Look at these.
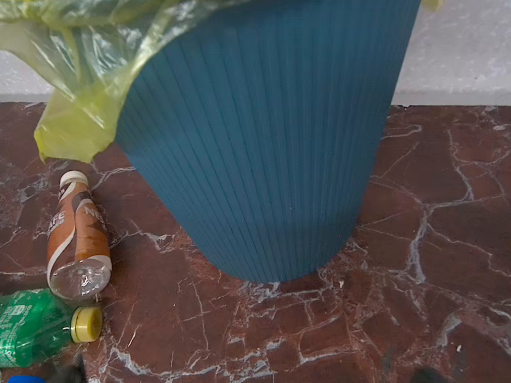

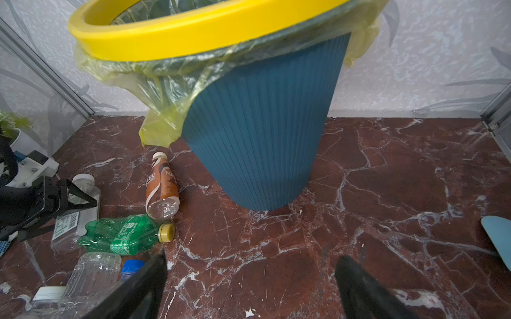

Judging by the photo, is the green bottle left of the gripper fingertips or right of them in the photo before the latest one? left
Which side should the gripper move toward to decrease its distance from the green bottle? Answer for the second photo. left
